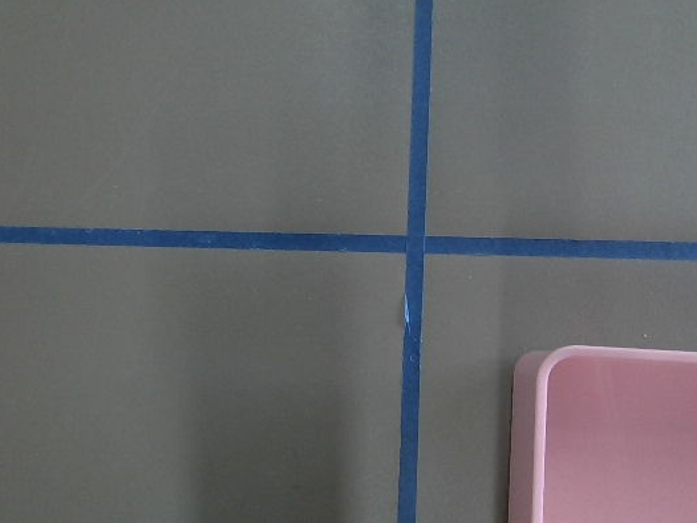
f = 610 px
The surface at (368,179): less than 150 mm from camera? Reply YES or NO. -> NO.
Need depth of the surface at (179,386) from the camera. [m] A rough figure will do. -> 0.35 m.
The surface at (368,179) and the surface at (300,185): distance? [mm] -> 39 mm.
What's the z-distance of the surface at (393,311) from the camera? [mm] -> 347 mm.
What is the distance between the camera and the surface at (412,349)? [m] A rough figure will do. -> 0.34 m.
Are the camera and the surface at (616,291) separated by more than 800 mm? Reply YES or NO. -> NO.
